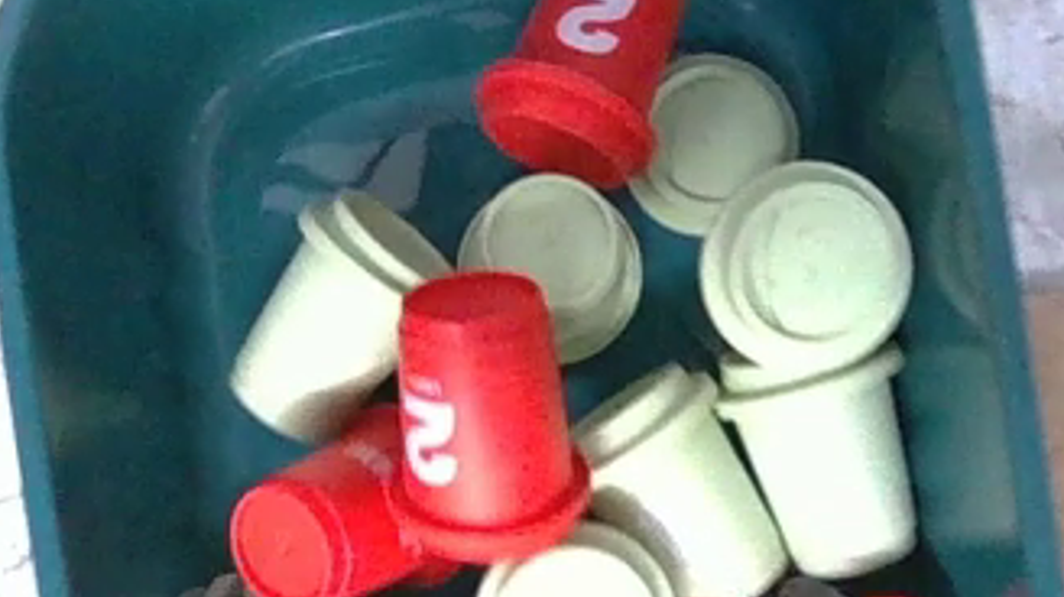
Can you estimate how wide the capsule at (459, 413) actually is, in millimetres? 28 millimetres
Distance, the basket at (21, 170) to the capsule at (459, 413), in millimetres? 84 millimetres
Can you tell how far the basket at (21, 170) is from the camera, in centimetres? 21.1 centimetres
